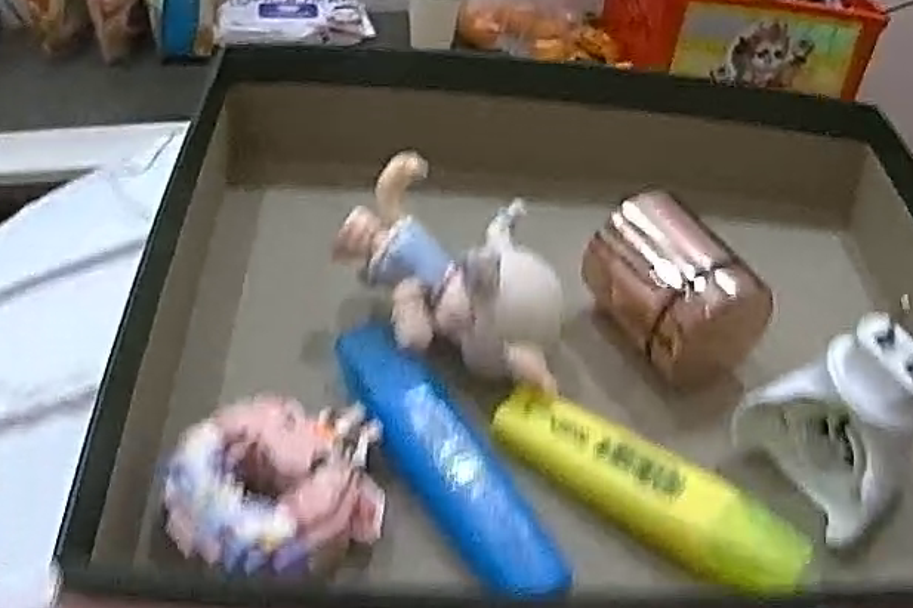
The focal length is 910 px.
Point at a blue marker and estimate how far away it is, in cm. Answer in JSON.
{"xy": [453, 465], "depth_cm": 25.5}
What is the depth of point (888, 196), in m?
0.337
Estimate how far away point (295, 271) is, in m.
0.331
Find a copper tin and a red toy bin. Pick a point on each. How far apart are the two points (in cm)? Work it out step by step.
Copper tin: at (675, 287), depth ≈ 27.9 cm
Red toy bin: at (742, 14), depth ≈ 98.5 cm
Difference in the image plane ≈ 50.6 cm
Depth difference = 98.5 − 27.9 = 70.6 cm
Total distance = √(difference in the image plane² + depth difference²) = √(50.6² + 70.6²) = 86.9 cm
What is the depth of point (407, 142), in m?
0.367
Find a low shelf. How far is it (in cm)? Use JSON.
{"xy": [61, 88], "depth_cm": 102.0}
